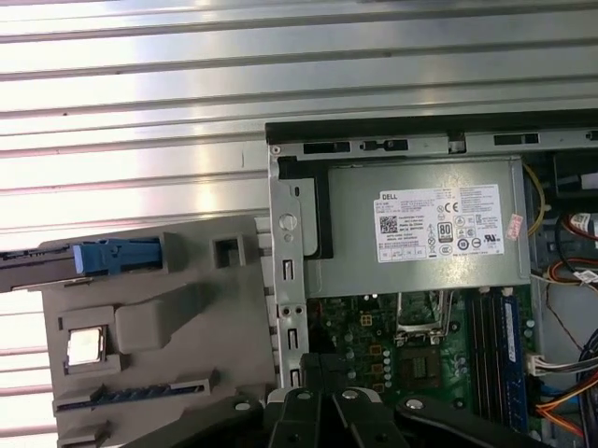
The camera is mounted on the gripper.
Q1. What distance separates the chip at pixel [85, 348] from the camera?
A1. 0.352 m

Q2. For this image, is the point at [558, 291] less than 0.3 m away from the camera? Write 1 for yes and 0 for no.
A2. 0

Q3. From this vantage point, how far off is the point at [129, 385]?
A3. 0.360 m

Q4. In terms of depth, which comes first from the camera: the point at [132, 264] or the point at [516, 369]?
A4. The point at [132, 264]

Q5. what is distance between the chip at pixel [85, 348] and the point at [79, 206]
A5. 0.141 m

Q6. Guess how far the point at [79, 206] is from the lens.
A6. 0.375 m

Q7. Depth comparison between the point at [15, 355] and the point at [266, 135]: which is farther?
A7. The point at [15, 355]

